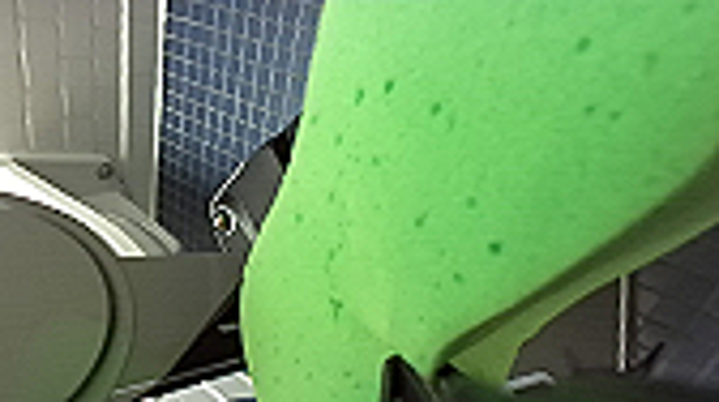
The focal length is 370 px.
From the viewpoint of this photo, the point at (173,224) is 1.28 m away.
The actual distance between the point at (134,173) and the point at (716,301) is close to 1.42 m.
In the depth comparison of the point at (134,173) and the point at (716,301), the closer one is the point at (716,301).
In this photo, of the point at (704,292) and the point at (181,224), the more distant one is the point at (181,224).
